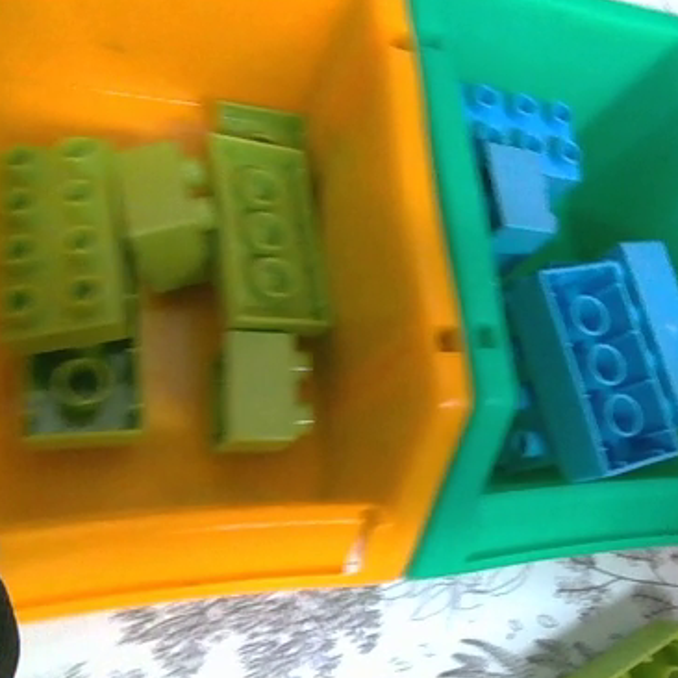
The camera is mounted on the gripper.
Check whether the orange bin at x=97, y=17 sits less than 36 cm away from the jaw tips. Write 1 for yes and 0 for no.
1

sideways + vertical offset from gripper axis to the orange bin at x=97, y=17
left: 7.8 cm and up: 6.6 cm

